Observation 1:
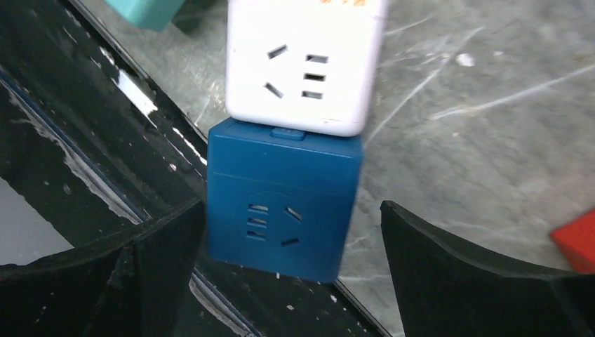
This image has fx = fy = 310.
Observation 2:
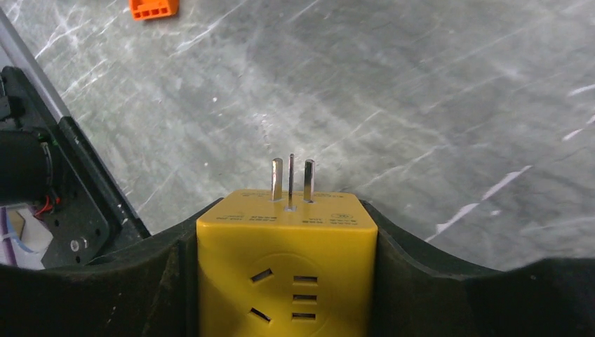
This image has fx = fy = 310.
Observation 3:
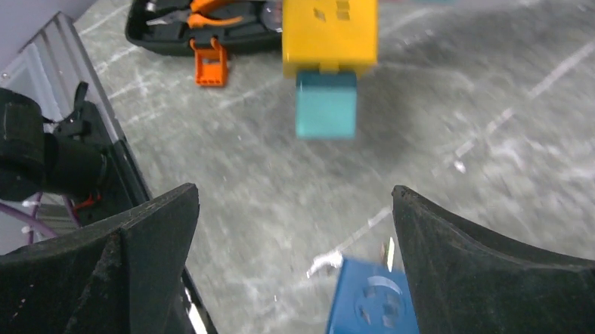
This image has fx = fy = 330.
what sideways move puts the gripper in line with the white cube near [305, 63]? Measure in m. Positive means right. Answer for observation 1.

0.006

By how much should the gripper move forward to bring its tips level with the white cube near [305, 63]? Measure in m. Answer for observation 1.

0.016

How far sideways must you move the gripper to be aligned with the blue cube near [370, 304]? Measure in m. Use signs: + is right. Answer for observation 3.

0.045

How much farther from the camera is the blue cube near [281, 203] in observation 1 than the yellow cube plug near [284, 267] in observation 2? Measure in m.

0.023

